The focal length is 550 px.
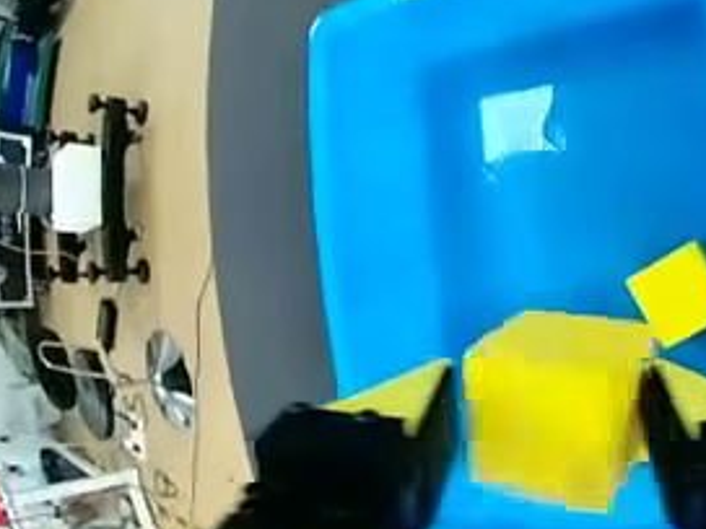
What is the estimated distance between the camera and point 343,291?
8.66 inches

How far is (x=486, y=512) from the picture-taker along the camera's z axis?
0.719 ft

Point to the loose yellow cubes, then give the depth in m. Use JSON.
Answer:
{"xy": [681, 291], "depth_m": 0.177}

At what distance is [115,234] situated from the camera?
190.8 centimetres

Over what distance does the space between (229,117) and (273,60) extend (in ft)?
0.179

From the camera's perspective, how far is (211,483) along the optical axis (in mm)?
1892

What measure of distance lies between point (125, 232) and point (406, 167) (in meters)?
1.905

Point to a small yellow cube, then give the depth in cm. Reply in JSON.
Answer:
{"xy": [564, 379], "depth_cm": 9.2}

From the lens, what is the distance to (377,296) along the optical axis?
0.770ft

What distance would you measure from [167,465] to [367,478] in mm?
2329

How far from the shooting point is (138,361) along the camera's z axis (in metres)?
2.090

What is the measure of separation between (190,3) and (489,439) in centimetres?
191.8

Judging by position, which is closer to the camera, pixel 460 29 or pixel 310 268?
pixel 460 29

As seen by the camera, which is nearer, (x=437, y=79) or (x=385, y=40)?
(x=385, y=40)

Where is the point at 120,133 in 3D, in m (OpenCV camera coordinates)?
(-0.886, -0.416, 1.856)

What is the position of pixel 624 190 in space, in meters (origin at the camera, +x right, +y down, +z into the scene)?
(0.111, -0.029, 0.203)

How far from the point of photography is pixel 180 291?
1.807m

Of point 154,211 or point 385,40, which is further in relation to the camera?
point 154,211

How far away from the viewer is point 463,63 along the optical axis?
0.248 m
